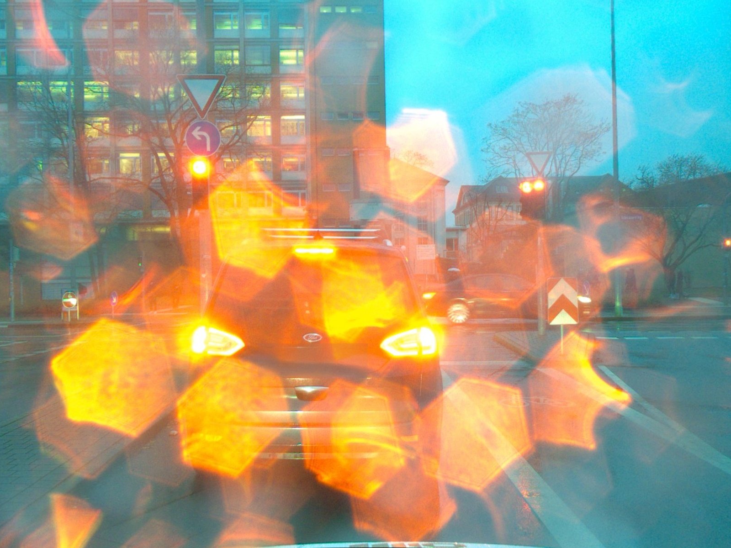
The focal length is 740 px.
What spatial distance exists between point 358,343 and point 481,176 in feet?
37.6

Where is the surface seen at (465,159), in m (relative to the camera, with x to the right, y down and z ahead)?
(2.12, -2.33, 15.64)

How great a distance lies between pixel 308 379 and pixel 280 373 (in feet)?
0.59

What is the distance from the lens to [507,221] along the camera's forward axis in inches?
496

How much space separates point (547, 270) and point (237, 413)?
348 inches

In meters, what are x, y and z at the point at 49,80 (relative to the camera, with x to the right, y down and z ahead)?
(-4.95, -2.90, 11.57)

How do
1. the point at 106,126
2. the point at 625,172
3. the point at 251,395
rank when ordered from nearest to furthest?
the point at 251,395 → the point at 106,126 → the point at 625,172

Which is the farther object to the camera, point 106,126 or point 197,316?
point 106,126

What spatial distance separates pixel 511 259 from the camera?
1262cm

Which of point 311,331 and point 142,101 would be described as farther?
point 142,101

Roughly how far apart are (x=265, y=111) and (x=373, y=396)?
29.1 feet

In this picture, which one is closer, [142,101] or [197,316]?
[197,316]

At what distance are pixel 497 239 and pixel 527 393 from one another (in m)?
2.54

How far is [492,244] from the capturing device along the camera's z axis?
41.4 feet

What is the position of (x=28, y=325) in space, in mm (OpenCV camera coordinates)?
(-12670, 1835, 27801)

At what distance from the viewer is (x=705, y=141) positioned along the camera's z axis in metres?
11.7

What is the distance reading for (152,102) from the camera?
40.4 feet

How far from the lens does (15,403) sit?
2734 centimetres

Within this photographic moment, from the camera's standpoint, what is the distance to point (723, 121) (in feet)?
38.1

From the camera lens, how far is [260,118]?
12.7 metres

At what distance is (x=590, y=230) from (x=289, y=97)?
5.57 metres

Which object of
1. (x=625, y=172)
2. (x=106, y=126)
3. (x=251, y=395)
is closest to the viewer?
(x=251, y=395)

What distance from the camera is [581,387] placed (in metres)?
9.89
